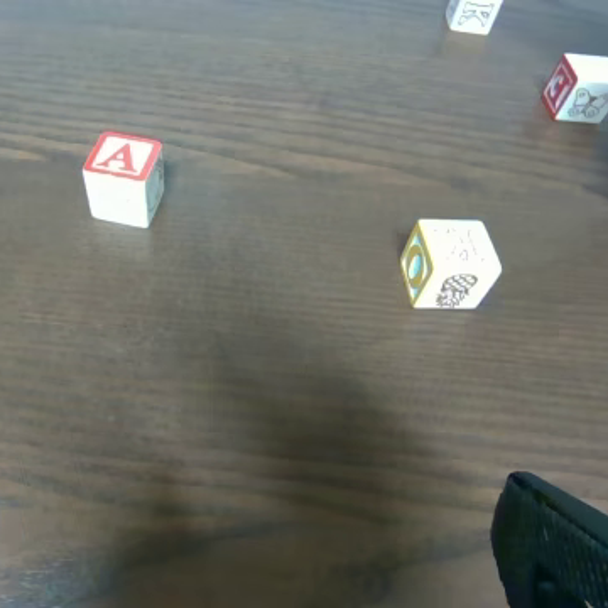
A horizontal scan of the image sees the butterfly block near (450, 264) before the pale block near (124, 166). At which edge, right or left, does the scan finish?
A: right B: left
B: left
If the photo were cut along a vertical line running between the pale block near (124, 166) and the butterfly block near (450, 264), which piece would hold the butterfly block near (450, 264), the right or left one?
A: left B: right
B: right
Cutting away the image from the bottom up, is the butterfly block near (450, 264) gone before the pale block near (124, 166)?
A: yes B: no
A: yes
